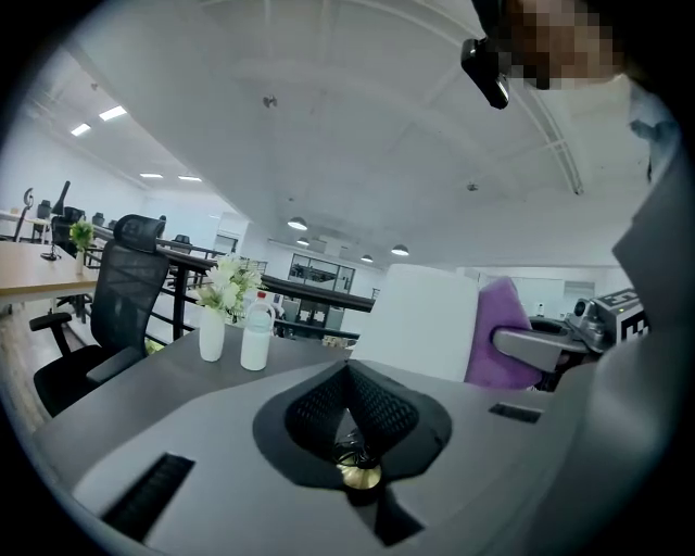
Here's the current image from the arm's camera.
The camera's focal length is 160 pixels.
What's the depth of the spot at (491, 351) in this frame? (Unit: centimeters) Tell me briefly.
It's roughly 13.5 centimetres from the lens.
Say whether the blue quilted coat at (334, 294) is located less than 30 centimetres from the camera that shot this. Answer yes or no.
I don't see a blue quilted coat.
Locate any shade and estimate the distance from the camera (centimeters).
(418, 320), 14.9 centimetres
